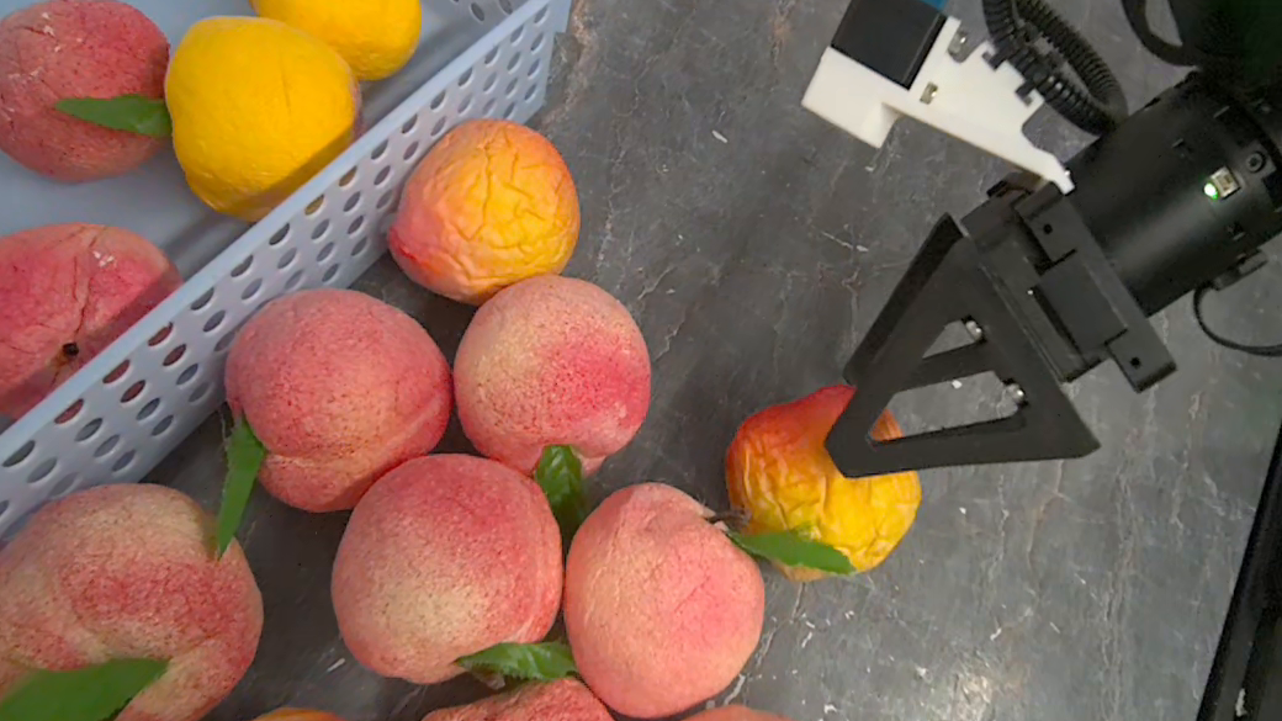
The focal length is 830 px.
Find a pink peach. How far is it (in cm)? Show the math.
Position in the image: (446, 584)
Opposite edges: (399, 464), (479, 650)
Apparent size = √((479 - 399)² + (650 - 464)²) = 202 px
Actual size ≈ 5.7 cm
Depth = focal length × actual size / apparent size = 830 × 5.7 / 202 = 23.4 cm
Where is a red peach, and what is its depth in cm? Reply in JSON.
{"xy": [339, 374], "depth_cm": 25.7}
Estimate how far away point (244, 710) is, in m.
0.270
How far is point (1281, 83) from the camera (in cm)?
24.2
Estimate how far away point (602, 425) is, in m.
0.284
